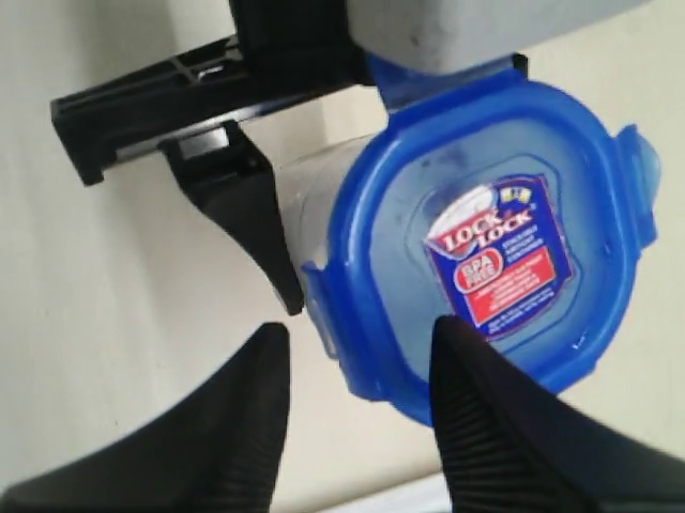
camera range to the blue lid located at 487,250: 134 mm
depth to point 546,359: 142 mm
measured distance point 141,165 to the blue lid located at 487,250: 194 mm
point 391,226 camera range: 125 mm
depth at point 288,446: 294 mm
